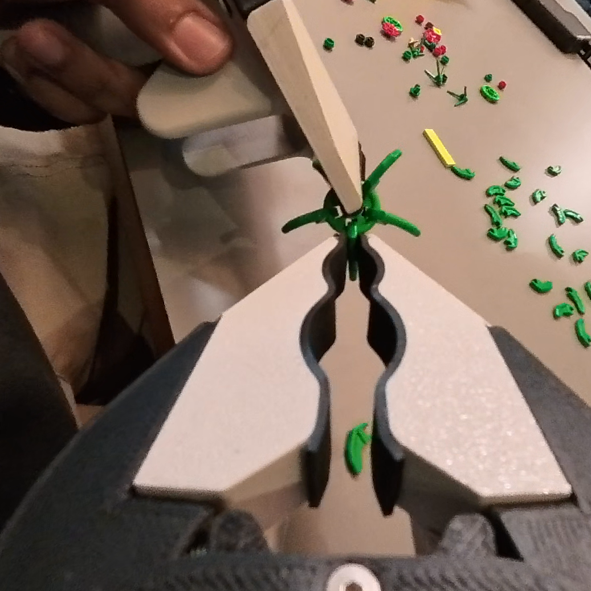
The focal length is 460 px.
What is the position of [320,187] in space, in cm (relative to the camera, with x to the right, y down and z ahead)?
(1.5, -5.7, 23.9)

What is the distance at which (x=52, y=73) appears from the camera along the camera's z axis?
16.5 cm

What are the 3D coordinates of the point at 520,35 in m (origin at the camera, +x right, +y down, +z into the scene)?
(0.262, -0.301, 0.487)

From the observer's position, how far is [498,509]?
6.1 centimetres

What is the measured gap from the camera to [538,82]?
0.438 meters

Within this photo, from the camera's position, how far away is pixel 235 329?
0.096 m

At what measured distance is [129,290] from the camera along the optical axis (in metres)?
0.227

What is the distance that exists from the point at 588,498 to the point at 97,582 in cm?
6.3

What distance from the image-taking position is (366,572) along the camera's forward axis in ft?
0.173

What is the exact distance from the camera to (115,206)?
0.240 metres

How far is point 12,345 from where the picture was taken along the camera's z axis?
0.142m

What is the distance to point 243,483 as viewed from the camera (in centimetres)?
6.7

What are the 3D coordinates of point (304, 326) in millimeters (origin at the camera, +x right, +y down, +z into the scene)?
(3, 6, 95)
